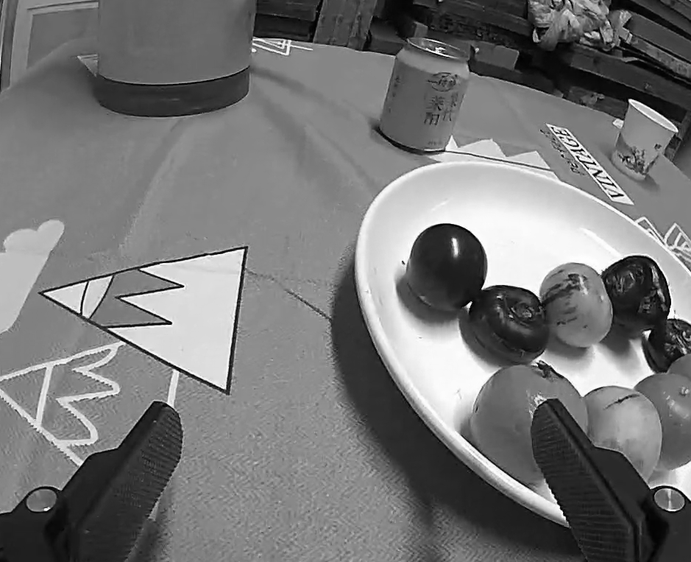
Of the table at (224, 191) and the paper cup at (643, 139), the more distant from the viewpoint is the paper cup.
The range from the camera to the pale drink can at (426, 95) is 0.338 m.
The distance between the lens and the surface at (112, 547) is 0.070 m.
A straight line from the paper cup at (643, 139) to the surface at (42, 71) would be 0.698 m long.
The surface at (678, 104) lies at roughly 1.211 m from the camera.
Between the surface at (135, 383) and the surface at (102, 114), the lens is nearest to the surface at (135, 383).
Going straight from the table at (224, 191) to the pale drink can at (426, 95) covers 0.179 m.
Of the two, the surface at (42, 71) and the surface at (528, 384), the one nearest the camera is the surface at (528, 384).
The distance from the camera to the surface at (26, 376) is 0.158 m.
